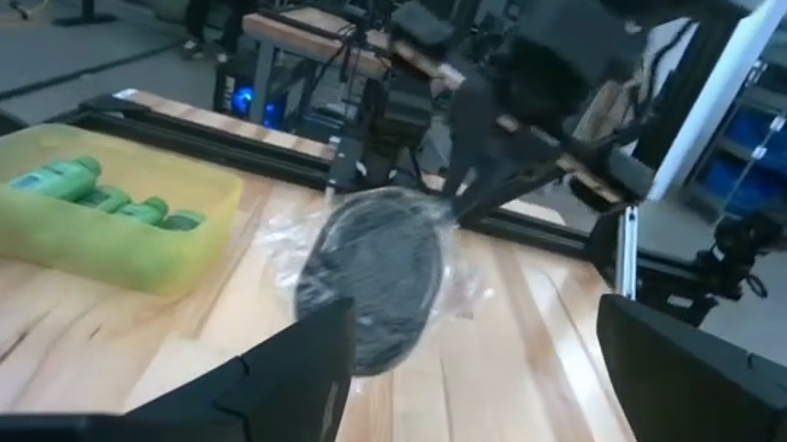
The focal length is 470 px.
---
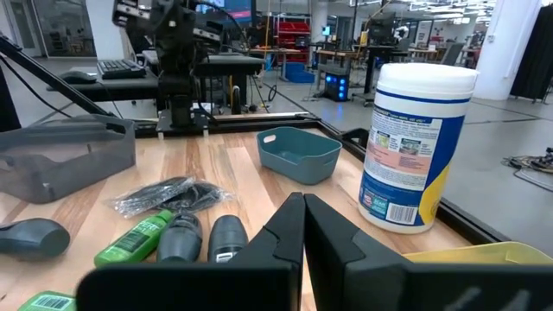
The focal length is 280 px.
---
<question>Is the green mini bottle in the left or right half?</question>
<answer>left</answer>
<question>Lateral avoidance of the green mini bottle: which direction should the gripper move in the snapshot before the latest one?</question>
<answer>right</answer>
